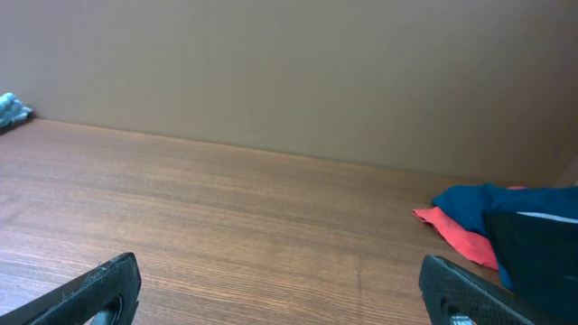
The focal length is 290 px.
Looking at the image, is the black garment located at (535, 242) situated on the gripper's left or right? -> Right.
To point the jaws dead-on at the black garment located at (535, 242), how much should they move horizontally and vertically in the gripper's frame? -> Move the gripper 29.6 cm to the right and 16.1 cm down.
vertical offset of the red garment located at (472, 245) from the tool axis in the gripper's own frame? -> For the arm to point straight at the red garment located at (472, 245), its up/down shift in the gripper frame is 19.7 cm down.
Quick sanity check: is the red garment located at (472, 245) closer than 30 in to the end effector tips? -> yes
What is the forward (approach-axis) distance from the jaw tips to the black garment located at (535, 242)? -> About 20.6 cm, forward only.
